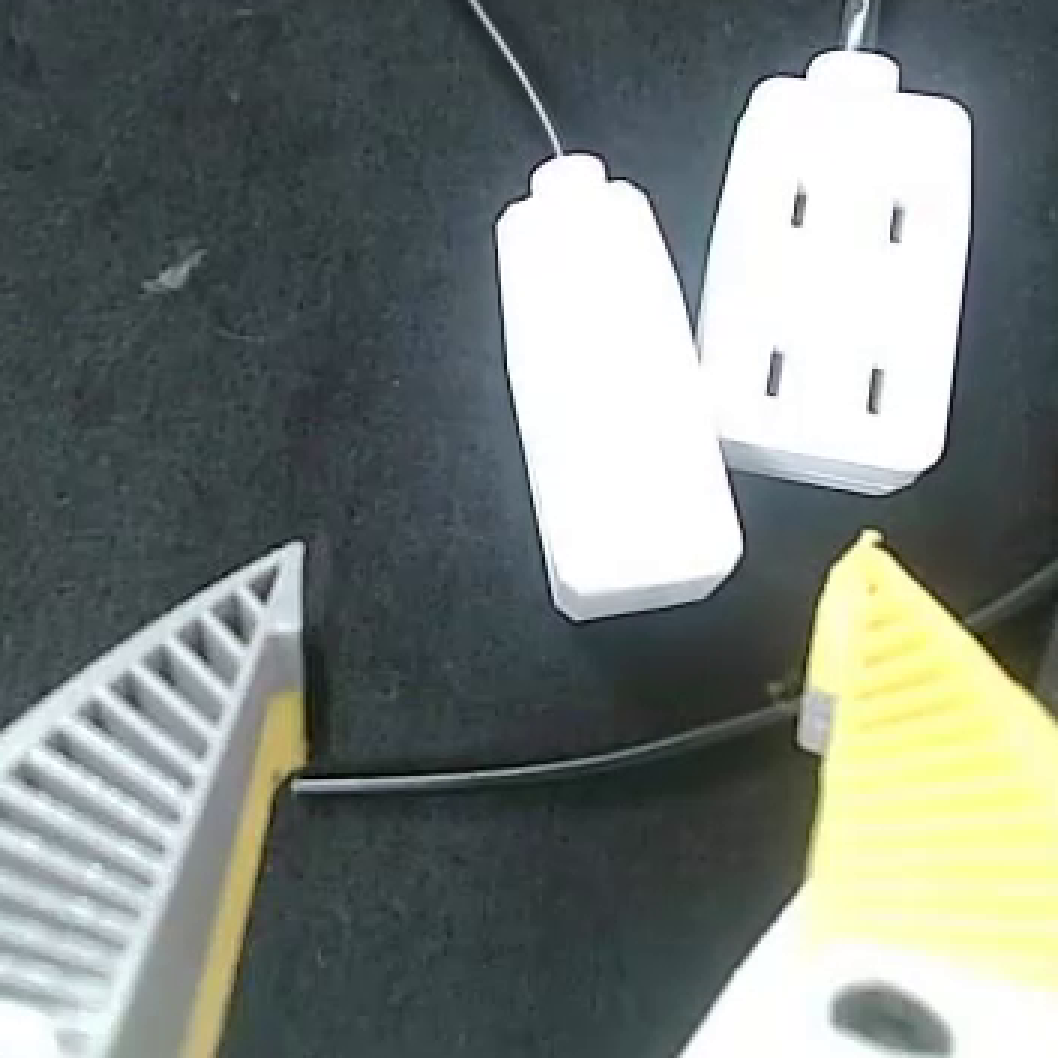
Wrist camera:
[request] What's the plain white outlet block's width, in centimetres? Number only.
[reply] 2.1
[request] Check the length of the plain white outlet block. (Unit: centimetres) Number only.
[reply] 5.4
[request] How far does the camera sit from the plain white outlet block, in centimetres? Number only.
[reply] 15.0
